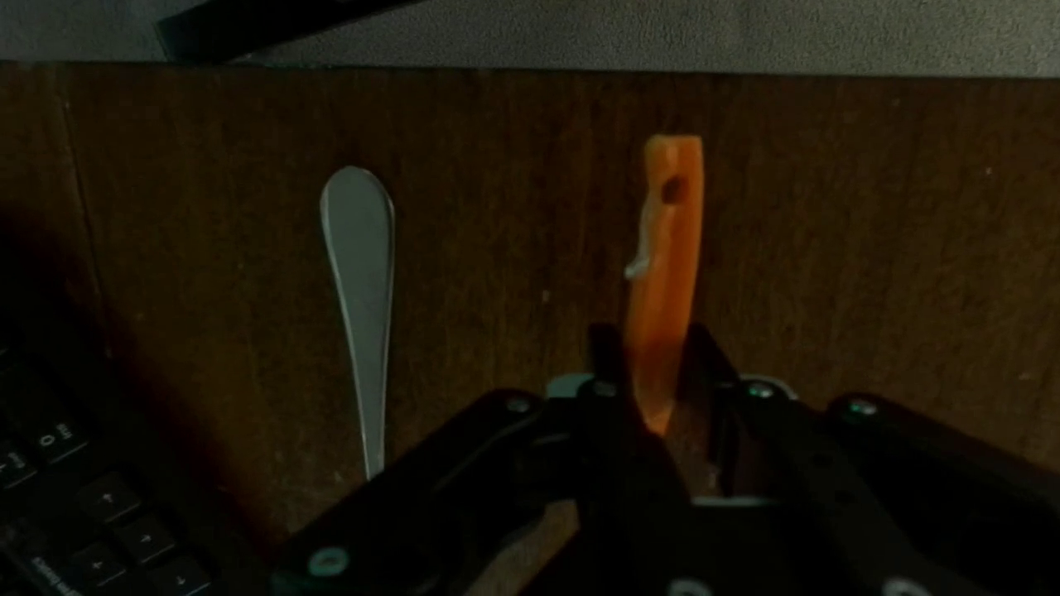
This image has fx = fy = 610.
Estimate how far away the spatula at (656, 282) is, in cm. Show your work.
Real span: about 1.8 cm
Edges: (627, 278), (695, 288)
Span in the image = sqrt((695 - 627)^2 + (288 - 278)^2) = 69 px
Depth = focal length * real span / span in the image = 610 * 1.8 / 69 = 15.9 cm
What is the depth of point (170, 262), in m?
0.200
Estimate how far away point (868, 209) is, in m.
0.189
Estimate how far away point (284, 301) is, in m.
0.203
